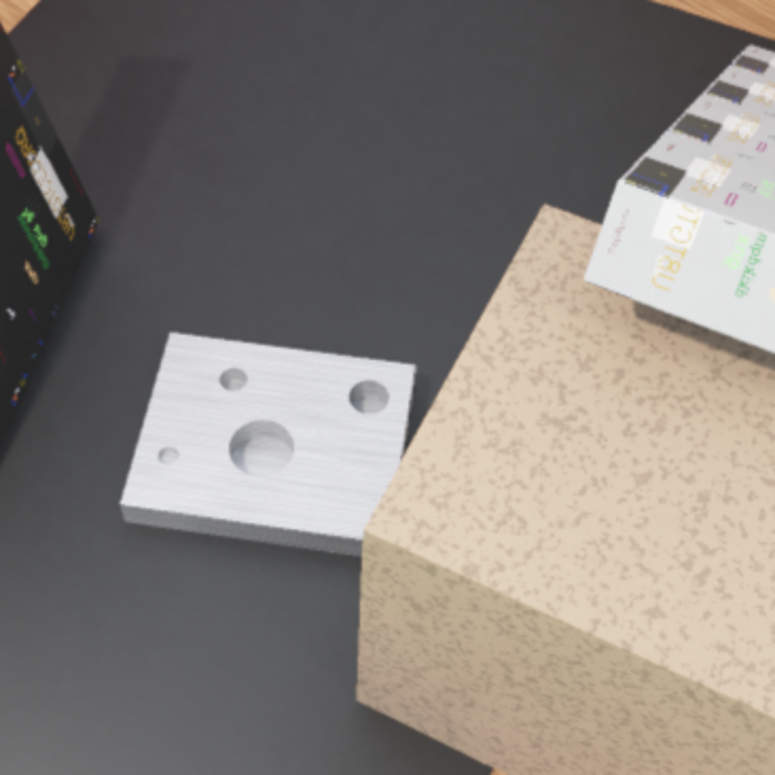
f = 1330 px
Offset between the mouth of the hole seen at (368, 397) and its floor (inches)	0.4
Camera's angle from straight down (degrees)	34
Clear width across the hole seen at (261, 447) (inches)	0.8
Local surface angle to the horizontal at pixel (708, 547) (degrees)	0
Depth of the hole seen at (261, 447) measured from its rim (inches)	0.4
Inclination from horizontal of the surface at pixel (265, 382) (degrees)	0
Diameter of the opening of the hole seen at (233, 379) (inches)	0.3
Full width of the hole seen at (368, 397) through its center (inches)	0.5
